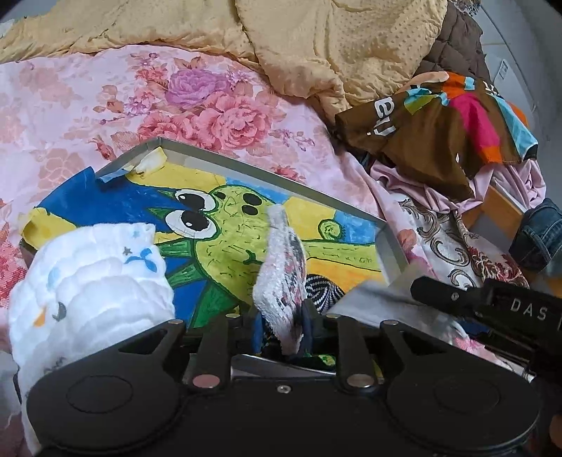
Estimate the camera's range to the spot at (109, 72).
[A] 61 centimeters [B] 33 centimeters
B
How far back from the lens is the spot at (278, 283)?
[A] 7 centimeters [B] 13 centimeters [C] 4 centimeters [D] 25 centimeters
B
distance from camera to the spot at (455, 189)?
[A] 26 centimeters [B] 40 centimeters [C] 95 centimeters [D] 62 centimeters
B
I want to know how far the spot at (459, 102) is from the camera.
[A] 40 centimeters [B] 81 centimeters [C] 327 centimeters [D] 163 centimeters
A
Distance from camera to the spot at (501, 212): does it exceed 60 centimeters?
[A] No [B] Yes
A
